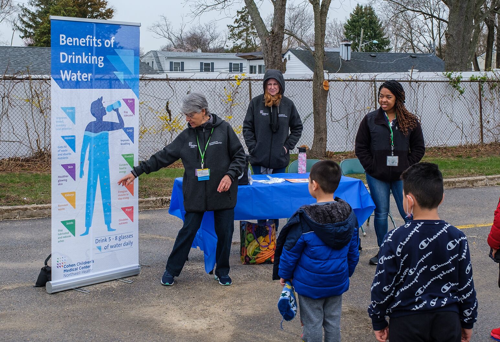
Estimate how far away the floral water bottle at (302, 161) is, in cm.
616.8
